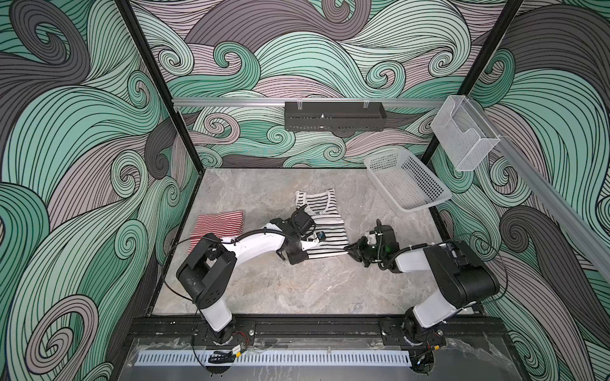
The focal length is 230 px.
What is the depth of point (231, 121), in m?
1.067
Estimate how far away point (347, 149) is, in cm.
119.1
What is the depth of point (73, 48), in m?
0.573
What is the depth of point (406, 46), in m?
0.833
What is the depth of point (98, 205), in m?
0.648
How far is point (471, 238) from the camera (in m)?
0.912
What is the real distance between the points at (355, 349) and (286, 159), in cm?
86.7
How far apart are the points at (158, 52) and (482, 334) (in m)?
1.472
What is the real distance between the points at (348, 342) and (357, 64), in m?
0.968
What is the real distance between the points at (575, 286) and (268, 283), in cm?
85.5
